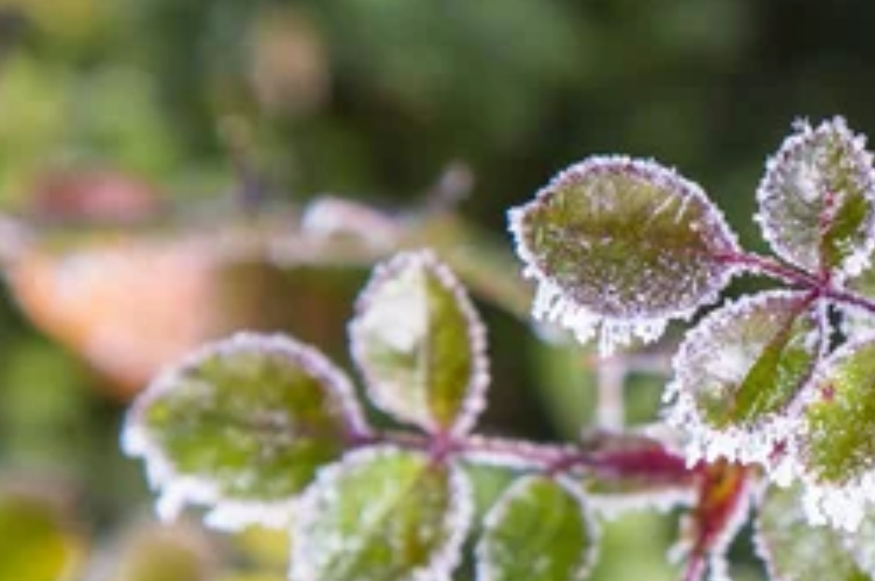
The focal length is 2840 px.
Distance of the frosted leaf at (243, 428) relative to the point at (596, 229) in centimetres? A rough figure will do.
About 5 cm.

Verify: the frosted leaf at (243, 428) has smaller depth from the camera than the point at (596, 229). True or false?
False.

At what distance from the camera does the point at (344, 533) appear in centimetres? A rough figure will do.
About 22 cm.

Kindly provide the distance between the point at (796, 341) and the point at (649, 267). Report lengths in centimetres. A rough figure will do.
About 1 cm.

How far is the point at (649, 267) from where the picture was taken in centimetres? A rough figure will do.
About 20 cm.

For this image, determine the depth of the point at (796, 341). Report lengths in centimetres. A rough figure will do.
About 20 cm.

